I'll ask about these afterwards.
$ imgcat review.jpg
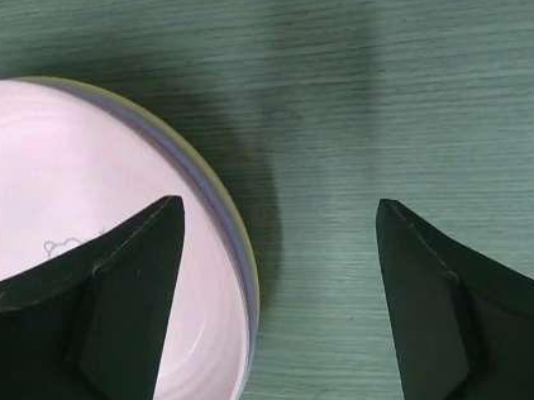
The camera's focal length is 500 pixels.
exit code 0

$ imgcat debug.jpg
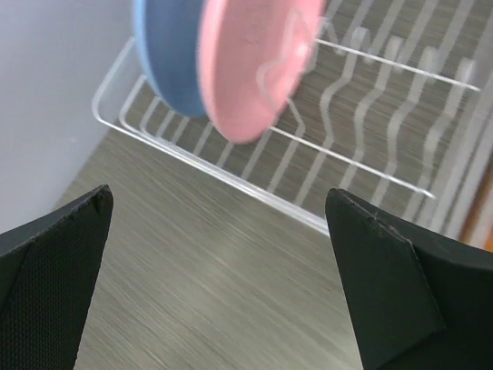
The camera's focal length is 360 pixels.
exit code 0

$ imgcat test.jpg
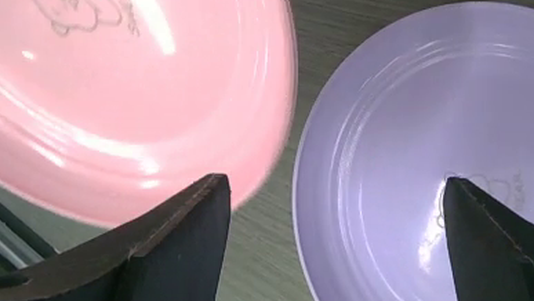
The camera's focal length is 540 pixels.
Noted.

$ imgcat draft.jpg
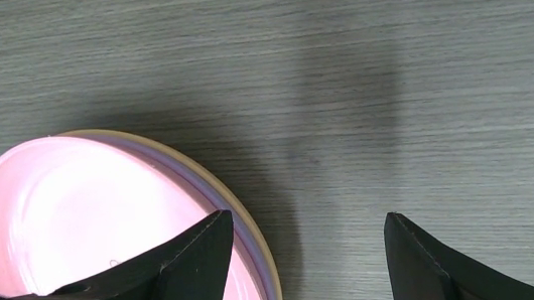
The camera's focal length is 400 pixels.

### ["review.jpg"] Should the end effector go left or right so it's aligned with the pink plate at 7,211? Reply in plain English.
Left for the pink plate at 7,211.

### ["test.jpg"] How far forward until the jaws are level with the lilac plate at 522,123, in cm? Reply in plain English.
8.1 cm forward.

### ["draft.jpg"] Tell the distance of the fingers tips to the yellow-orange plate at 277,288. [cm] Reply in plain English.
The fingertips are 7.4 cm from the yellow-orange plate at 277,288.

